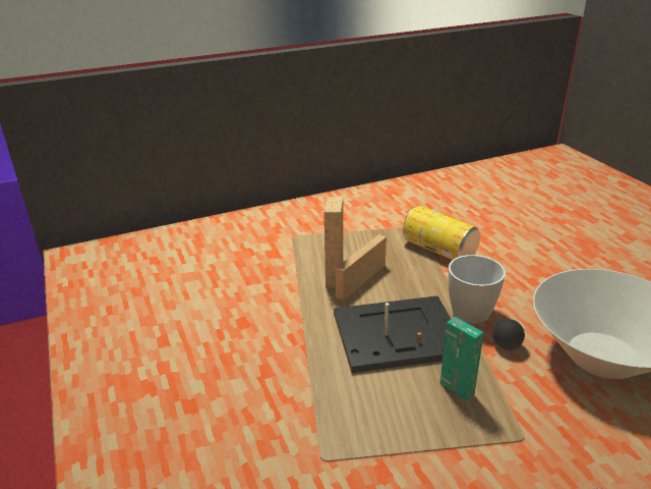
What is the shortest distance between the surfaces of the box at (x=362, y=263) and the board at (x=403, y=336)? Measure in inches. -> 1.2
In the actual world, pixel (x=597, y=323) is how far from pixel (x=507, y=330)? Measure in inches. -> 6.0
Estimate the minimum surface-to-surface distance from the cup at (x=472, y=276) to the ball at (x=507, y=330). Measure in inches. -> 1.1
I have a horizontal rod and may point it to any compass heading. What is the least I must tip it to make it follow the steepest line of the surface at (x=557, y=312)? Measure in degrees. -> 52
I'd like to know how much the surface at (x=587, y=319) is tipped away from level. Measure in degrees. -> 51
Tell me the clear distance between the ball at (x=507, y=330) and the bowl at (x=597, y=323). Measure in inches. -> 1.2
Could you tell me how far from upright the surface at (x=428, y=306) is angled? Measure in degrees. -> 90
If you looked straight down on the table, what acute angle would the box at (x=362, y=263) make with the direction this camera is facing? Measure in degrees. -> 37
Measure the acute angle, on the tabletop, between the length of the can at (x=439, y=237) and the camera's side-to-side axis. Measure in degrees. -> 43
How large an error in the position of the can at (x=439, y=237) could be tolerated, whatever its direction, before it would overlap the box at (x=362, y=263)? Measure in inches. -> 2.7
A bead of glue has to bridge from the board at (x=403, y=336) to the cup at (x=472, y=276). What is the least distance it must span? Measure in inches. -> 0.4
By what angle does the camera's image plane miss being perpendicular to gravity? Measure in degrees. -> 59
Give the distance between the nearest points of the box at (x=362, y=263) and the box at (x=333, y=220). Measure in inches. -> 0.3
